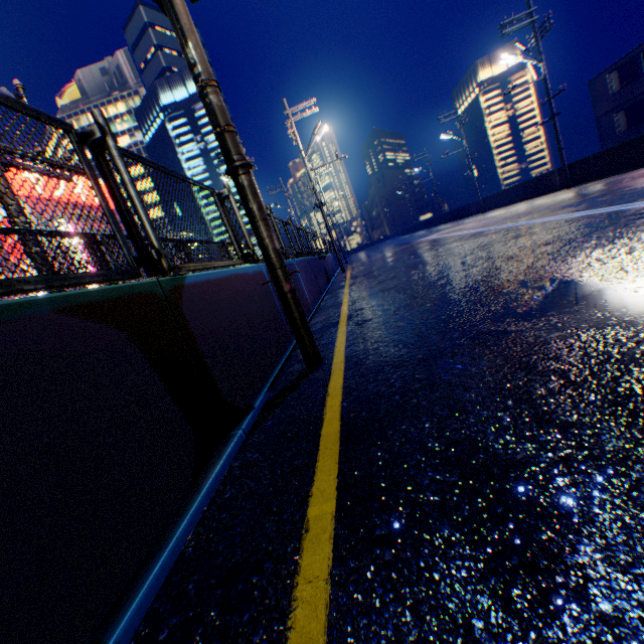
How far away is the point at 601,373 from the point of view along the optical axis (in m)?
1.71

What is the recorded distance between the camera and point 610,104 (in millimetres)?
25734

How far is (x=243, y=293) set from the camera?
12.6 ft

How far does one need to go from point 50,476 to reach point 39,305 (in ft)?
2.38

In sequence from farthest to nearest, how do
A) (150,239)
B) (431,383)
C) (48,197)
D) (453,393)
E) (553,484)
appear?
(48,197), (150,239), (431,383), (453,393), (553,484)

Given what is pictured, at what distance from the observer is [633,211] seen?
18.2 feet

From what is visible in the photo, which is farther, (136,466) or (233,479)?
(233,479)

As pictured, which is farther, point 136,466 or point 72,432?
point 136,466

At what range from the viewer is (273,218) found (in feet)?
23.9

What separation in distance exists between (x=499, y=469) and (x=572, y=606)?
1.73 feet

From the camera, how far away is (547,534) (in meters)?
1.04

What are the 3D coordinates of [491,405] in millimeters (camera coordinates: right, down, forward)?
(943, 462, 1791)

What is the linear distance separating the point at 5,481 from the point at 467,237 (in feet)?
43.5

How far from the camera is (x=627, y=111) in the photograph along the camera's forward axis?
82.9 feet

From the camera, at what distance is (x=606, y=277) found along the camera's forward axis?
3035mm

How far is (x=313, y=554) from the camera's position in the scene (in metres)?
1.28

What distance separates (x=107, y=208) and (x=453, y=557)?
9.62ft

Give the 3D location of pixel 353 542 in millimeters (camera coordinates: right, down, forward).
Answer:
(124, 867, 1265)

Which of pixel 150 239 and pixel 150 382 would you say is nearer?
pixel 150 382

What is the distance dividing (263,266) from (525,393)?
4.07 m

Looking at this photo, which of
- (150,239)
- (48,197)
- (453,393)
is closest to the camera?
(453,393)

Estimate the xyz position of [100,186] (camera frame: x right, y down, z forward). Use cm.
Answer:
(-166, -101, 241)

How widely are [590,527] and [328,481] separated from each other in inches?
41.6
